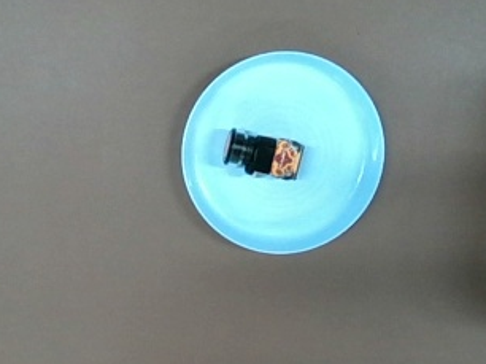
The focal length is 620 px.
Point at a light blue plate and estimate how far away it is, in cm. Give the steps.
Location: (285, 94)
Edges: (181, 152), (383, 152)
Apparent size = 383 - 181 = 202 px
Real size ≈ 18.6 cm
Depth = focal length × real size / apparent size = 620 × 18.6 / 202 = 57.1 cm
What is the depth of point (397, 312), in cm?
61.2
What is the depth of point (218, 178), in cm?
58.4
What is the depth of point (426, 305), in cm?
61.0
